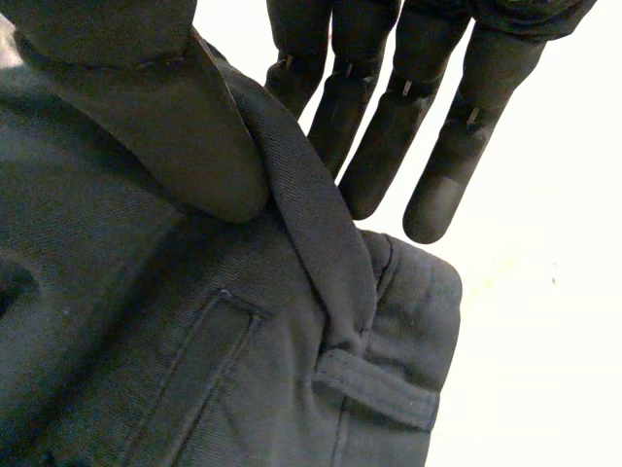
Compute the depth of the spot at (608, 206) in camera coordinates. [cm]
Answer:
~53 cm.
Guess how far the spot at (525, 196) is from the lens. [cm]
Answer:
~57 cm.
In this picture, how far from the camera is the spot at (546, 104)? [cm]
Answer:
~60 cm.
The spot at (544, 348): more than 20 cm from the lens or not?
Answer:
Yes.
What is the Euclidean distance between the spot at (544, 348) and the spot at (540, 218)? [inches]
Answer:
~7 in.
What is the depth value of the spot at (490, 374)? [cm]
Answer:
~52 cm.
